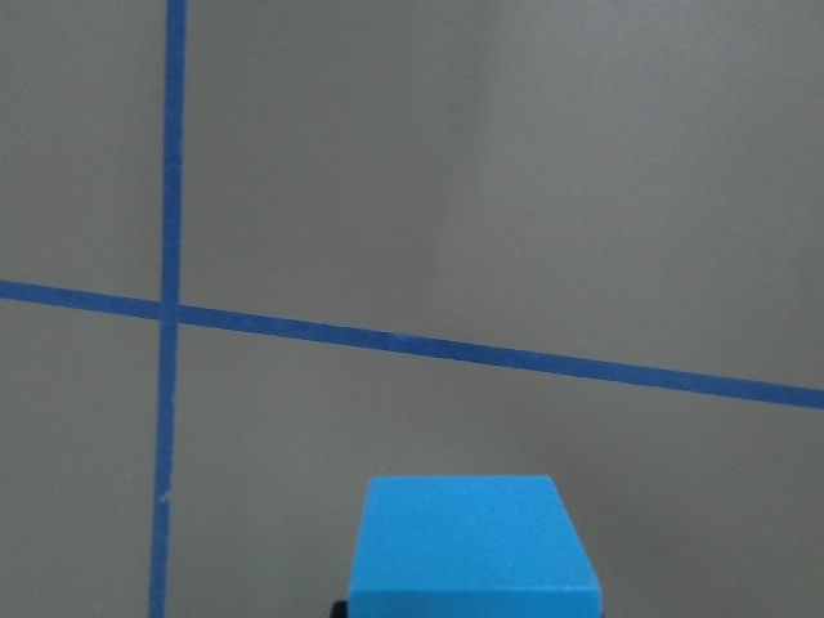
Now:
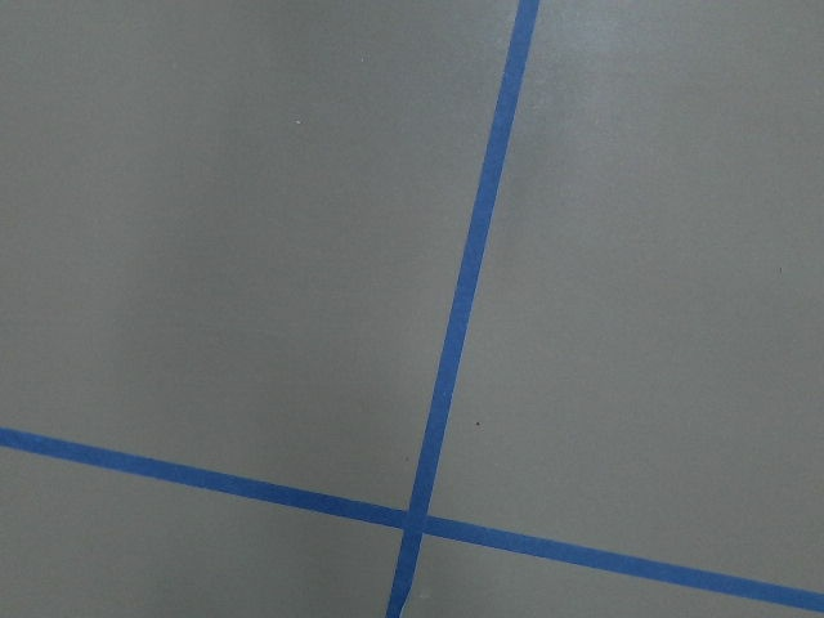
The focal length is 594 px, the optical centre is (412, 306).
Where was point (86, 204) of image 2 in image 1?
[579, 107]
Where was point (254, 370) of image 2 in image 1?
[762, 271]
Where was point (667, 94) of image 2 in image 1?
out of view
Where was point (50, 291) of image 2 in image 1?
[542, 204]
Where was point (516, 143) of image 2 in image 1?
out of view
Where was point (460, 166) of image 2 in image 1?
out of view
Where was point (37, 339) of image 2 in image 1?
[530, 255]
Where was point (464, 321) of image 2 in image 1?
out of view
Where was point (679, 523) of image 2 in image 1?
out of view
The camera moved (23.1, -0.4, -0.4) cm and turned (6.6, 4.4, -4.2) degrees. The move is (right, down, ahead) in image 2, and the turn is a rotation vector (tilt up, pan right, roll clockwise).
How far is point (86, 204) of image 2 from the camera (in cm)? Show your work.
In image 1: (579, 107)
Lens distortion: small
With the camera's turn undone = (579, 107) rotated by (-6.6, -4.4, 4.2) degrees = (537, 194)
Parallax in x = 537 − 86 = 451 px
Pixels from centre = 537 − 412 = 125 px
Depth = (focal length × move right − pixels from centre × move ahead) / parallax = (594 × 23.1 − 125 × (-0.4)) / 451 = (13721.4 − (-50)) / 451 = 13771.4 / 451 = 30.5 cm
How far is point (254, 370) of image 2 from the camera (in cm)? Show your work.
In image 1: (762, 271)
Lens distortion: small
With the camera's turn undone = (762, 271) rotated by (-6.6, -4.4, 4.2) degrees = (703, 363)
Parallax in x = 703 − 254 = 449 px
Pixels from centre = 703 − 412 = 291 px
Depth = (focal length × move right − pixels from centre × move ahead) / parallax = (594 × 23.1 − 291 × (-0.4)) / 449 = (13721.4 − (-116.4)) / 449 = 13837.8 / 449 = 30.8 cm
